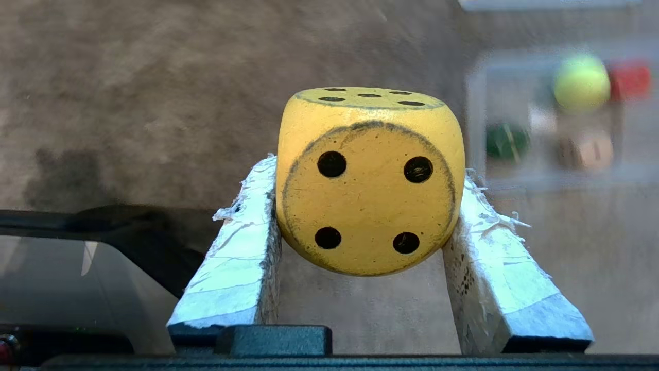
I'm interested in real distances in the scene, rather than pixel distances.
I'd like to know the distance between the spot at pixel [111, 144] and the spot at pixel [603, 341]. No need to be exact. 92 centimeters
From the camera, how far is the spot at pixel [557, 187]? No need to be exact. 54 centimeters
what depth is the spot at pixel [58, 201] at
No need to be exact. 57 centimeters
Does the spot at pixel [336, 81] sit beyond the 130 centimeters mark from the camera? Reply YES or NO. NO
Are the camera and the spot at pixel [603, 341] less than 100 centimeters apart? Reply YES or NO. YES
